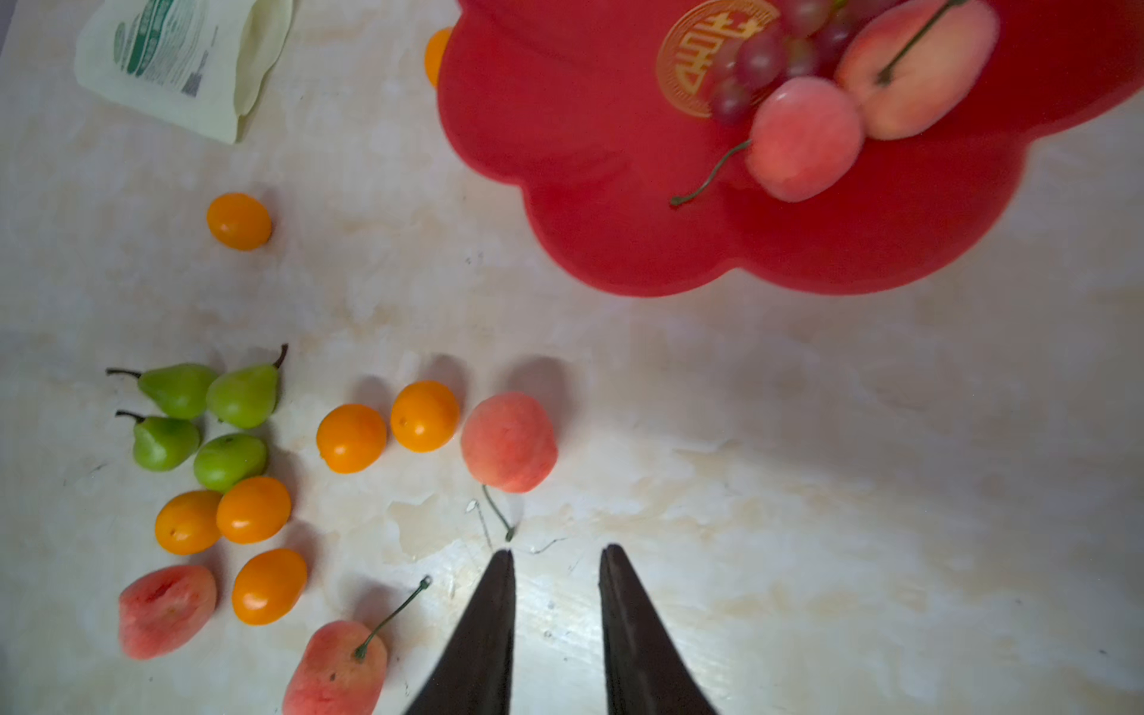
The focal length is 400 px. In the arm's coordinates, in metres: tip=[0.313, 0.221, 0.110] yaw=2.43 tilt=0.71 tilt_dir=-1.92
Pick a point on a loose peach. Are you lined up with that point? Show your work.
Loose peach: pixel (508, 443)
Where the gripper would land if lowered vertically: (613, 496)
Error right in the image ≈ -0.036 m
Error up in the image ≈ 0.025 m
Image right, in the arm's axes = (cos(yaw), sin(yaw)) = (cos(2.43), sin(2.43)) = (-0.757, 0.653)
Image up, in the arm's axes = (-sin(yaw), cos(yaw)) = (-0.653, -0.757)
Move = error right × image right + error up × image up = -0.036 × (-0.757, 0.653) + 0.025 × (-0.653, -0.757) = (0.011, -0.042) m
Goal = tip + move = (0.313, 0.221) + (0.011, -0.042) = (0.324, 0.179) m
Length of the move = √(0.011² + (-0.042)²) = 0.043 m
Lined up (within 0.02 m)? 0.043 ≥ 0.02, so no
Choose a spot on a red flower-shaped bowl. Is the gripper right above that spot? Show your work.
Red flower-shaped bowl: pixel (618, 185)
Where the gripper would land if lowered vertically: (613, 496)
Error right in the image ≈ 0.009 m
Error up in the image ≈ 0.137 m
Image right, in the arm's axes = (cos(yaw), sin(yaw)) = (cos(2.43), sin(2.43)) = (-0.757, 0.653)
Image up, in the arm's axes = (-sin(yaw), cos(yaw)) = (-0.653, -0.757)
Move = error right × image right + error up × image up = 0.009 × (-0.757, 0.653) + 0.137 × (-0.653, -0.757) = (-0.096, -0.098) m
Goal = tip + move = (0.313, 0.221) + (-0.096, -0.098) = (0.217, 0.123) m
Length of the move = √((-0.096)² + (-0.098)²) = 0.137 m
Lined up (within 0.02 m)? 0.137 ≥ 0.02, so no
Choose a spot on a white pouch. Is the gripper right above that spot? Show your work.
White pouch: pixel (179, 55)
Where the gripper would land if lowered vertically: (613, 496)
Error right in the image ≈ -0.306 m
Error up in the image ≈ 0.280 m
Image right, in the arm's axes = (cos(yaw), sin(yaw)) = (cos(2.43), sin(2.43)) = (-0.757, 0.653)
Image up, in the arm's axes = (-sin(yaw), cos(yaw)) = (-0.653, -0.757)
Move = error right × image right + error up × image up = -0.306 × (-0.757, 0.653) + 0.280 × (-0.653, -0.757) = (0.049, -0.412) m
Goal = tip + move = (0.313, 0.221) + (0.049, -0.412) = (0.362, -0.191) m
Length of the move = √(0.049² + (-0.412)²) = 0.415 m
Lined up (within 0.02 m)? 0.415 ≥ 0.02, so no
